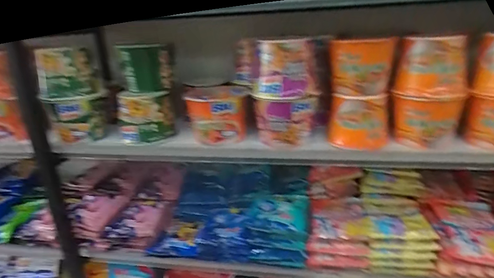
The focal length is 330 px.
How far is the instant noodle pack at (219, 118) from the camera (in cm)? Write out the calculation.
Edge pixels: (182, 98), (247, 98)
Physical span ≈ 15.6 cm
Apparent span = 247 - 182 = 65 px
Distance from the camera = focal length * physical span / apparent span = 330 * 15.6 / 65 = 79.2 cm
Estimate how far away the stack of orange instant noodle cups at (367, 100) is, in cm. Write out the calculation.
Edge pixels: (364, 39), (361, 149)
Physical span ≈ 22.5 cm
Apparent span = sqrt((364 - 361)^2 + (149 - 39)^2) = 110 px
Distance from the camera = focal length * physical span / apparent span = 330 * 22.5 / 110 = 67.5 cm
